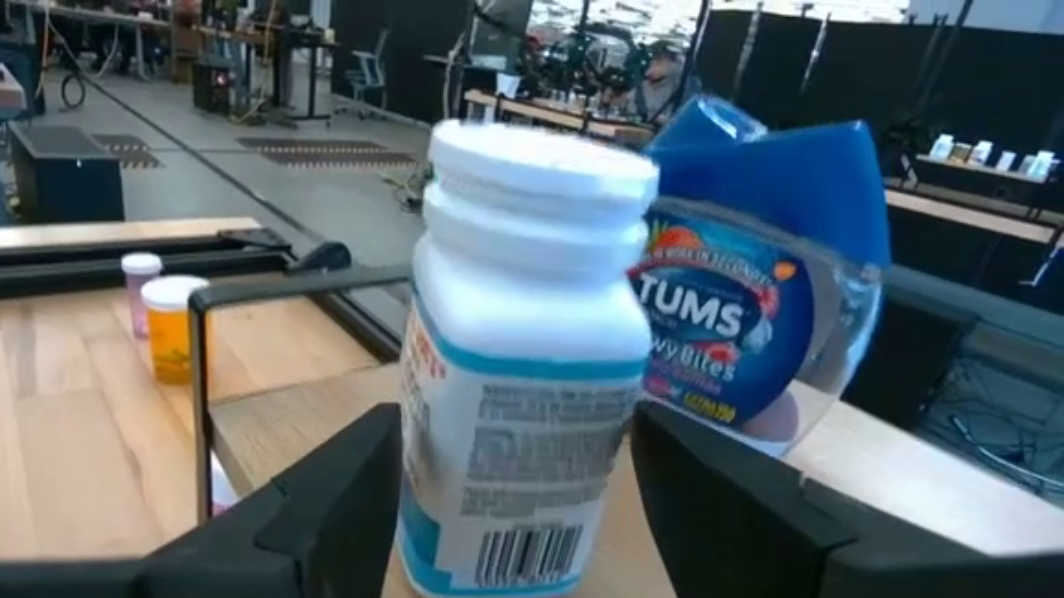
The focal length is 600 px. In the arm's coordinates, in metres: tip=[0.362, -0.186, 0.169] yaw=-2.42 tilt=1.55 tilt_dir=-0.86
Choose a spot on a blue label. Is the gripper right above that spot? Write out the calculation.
Blue label: at (521, 370)
Spot straight below the gripper: (529, 429)
Offset right in the picture ≈ -0.005 m
Offset up in the picture ≈ -0.012 m, ignoring height (the point only appears above the landing spot because of the viewpoint)
Picture right, in the arm's axes = (cos(yaw), sin(yaw)) = (cos(-2.42), sin(-2.42)) = (-0.751, -0.661)
Picture up, in the arm's axes = (-sin(yaw), cos(yaw)) = (0.661, -0.751)
Move = offset right × picture right + offset up × picture up = -0.005 × (-0.751, -0.661) + (-0.012) × (0.661, -0.751) = (-0.004, 0.012) m
New position = tip + move = (0.362, -0.186) + (-0.004, 0.012) = (0.358, -0.174) m
Length of the move = √((-0.004)² + 0.012²) = 0.013 m
Lined up (within 0.02 m)? 0.013 < 0.02, so yes
